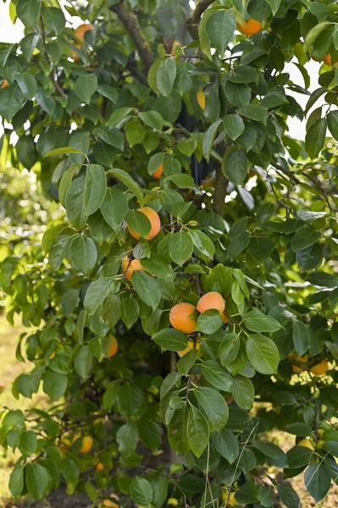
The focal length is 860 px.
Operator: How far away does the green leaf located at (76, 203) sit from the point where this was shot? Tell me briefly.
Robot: Maybe 1.82 m.
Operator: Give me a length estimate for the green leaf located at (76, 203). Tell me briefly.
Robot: around 0.11 m
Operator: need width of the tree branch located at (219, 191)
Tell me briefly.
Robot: Just about 0.03 m.
